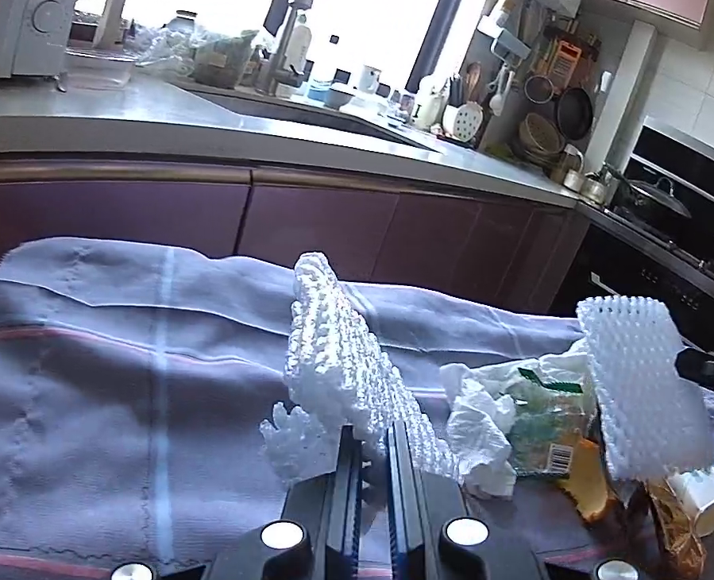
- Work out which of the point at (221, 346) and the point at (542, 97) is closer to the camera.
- the point at (221, 346)
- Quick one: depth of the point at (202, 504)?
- 20.6 centimetres
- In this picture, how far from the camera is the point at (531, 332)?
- 51.0 centimetres
